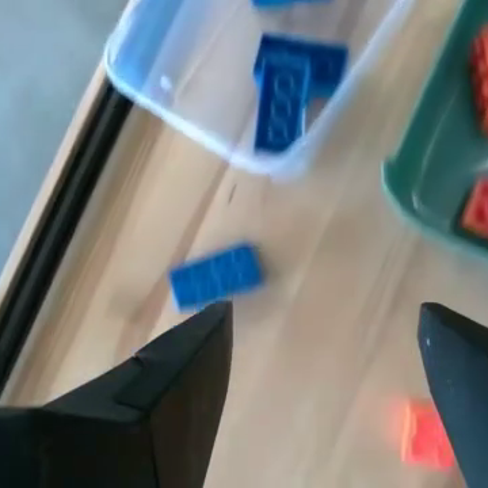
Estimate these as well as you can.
Sweeping a vertical line from the image's left edge toward its right, would it reach the blue block at (220, 275) before the red block at (429, 452)?
yes

If every pixel's y were replaced by height minus y, which side would the red block at (429, 452) land on, right or left?
right

